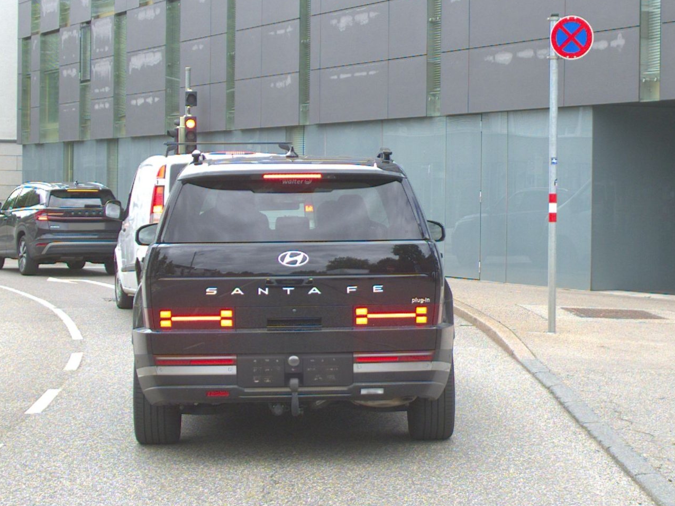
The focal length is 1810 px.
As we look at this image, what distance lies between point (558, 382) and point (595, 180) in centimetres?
1387

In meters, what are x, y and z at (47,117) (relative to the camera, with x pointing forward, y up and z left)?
(55.62, 4.12, 8.85)

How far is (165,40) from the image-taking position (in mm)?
44820

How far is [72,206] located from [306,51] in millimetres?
7326

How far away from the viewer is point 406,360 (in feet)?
32.0

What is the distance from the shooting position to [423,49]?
32.1m

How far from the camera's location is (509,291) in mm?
24850

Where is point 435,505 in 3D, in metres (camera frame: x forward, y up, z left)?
(8.82, -1.22, -0.48)

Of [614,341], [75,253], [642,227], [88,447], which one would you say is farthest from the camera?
[75,253]

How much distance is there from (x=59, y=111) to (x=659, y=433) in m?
44.0

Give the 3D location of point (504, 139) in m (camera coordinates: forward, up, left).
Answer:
(29.74, 1.85, -2.75)

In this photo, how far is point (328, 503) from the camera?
9.27 metres

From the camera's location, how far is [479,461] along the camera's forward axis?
10295 mm

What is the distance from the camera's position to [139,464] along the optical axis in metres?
10.2

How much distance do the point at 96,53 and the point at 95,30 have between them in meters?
0.64

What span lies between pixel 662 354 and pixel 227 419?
6.45 meters

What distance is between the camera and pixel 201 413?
34.6 feet

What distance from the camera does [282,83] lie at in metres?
37.9

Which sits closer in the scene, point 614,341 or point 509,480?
point 509,480

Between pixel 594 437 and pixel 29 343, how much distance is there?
8.48m

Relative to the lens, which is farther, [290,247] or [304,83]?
[304,83]

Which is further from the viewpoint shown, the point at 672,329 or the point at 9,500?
the point at 672,329

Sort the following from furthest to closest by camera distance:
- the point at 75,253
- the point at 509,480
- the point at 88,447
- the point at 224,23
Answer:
the point at 224,23 > the point at 75,253 > the point at 88,447 > the point at 509,480
